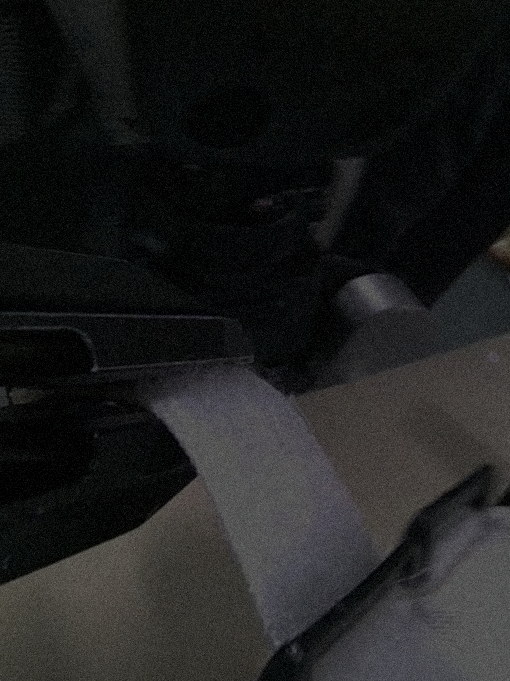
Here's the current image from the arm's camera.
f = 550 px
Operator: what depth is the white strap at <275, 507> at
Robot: 67mm.
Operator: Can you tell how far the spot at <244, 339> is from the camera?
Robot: 80mm.
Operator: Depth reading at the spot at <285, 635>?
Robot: 61mm.
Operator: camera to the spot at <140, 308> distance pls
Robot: 69mm.
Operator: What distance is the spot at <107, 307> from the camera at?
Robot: 66mm.
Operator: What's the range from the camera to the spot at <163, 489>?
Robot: 69mm.
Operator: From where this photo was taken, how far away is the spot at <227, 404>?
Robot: 73mm.
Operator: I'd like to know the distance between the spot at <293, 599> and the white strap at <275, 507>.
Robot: 11mm.
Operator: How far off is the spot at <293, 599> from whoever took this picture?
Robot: 62mm.
